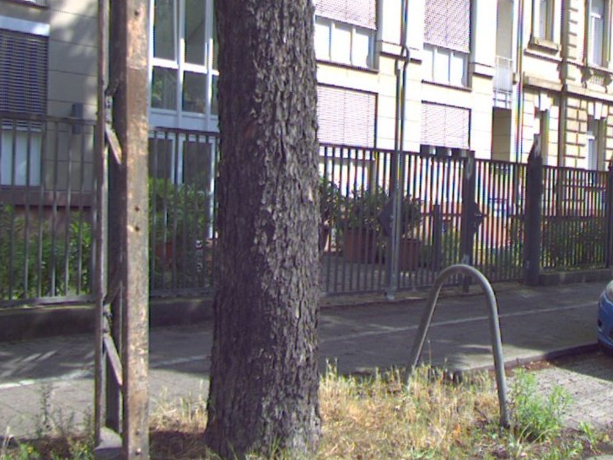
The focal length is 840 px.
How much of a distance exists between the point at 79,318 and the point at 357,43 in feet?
42.0

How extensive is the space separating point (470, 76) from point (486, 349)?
50.7ft

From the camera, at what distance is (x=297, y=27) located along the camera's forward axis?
4.18 meters

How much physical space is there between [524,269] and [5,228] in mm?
8472

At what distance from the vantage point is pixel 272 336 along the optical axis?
26.5 ft

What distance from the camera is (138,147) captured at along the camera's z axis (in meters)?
3.46

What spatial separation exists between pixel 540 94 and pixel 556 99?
86 cm

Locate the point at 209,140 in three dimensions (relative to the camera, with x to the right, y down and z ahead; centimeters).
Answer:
(-197, -175, 1701)

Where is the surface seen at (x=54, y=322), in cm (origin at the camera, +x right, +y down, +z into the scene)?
(-233, 81, 777)

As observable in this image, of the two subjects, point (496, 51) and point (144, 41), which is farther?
point (496, 51)

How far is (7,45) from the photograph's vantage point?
1355 cm

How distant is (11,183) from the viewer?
45.1ft

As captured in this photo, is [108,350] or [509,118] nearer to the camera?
[108,350]

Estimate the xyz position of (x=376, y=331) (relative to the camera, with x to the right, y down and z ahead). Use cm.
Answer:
(72, 99, 853)

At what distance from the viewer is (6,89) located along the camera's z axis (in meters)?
13.6

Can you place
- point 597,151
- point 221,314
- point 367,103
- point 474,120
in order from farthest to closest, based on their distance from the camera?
point 597,151
point 474,120
point 367,103
point 221,314

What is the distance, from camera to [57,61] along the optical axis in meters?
14.1

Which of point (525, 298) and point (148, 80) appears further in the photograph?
point (525, 298)

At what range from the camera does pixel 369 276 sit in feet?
44.0

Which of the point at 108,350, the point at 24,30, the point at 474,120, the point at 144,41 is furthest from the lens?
the point at 474,120

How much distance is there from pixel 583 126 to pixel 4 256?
64.2 feet

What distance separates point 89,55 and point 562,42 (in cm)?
1572

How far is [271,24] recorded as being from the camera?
4089 mm
